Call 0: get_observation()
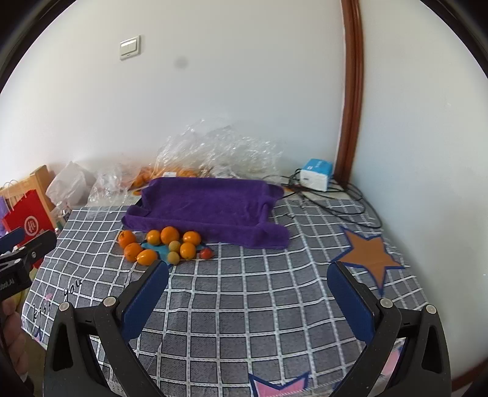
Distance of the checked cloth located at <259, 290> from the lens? 11.3 inches.
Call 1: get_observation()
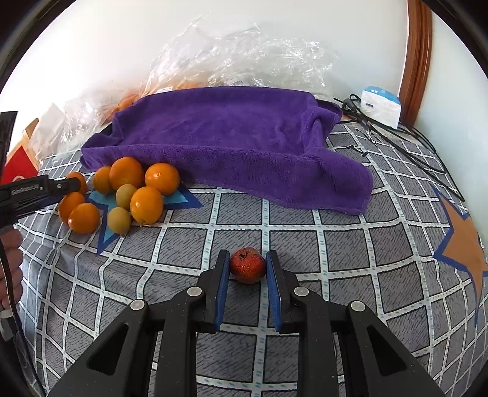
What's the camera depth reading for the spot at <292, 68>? 12.1 inches.
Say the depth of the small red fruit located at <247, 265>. 4.2 inches.
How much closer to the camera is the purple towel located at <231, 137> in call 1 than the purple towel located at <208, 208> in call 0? 9.7 inches.
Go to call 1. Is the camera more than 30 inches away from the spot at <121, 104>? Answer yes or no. No.
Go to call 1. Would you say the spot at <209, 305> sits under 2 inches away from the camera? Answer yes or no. No.
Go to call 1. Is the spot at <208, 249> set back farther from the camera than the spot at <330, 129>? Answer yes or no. No.
